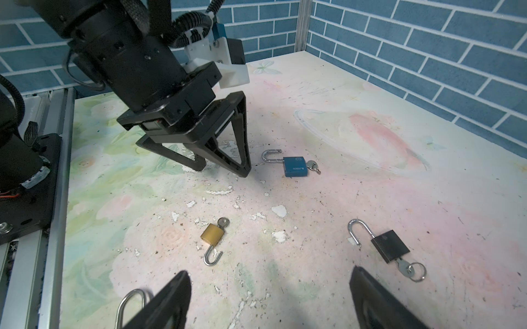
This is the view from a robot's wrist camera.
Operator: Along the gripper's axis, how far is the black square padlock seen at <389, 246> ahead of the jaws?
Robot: 100 millimetres.
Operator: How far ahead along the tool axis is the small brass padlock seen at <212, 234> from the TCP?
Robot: 109 millimetres.
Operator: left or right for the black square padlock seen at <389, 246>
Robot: Right.
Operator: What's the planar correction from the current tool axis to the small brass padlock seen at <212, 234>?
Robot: 66 millimetres left, 77 millimetres down.
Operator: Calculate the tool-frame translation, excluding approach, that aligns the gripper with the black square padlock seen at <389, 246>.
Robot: 149 millimetres right, 88 millimetres down.
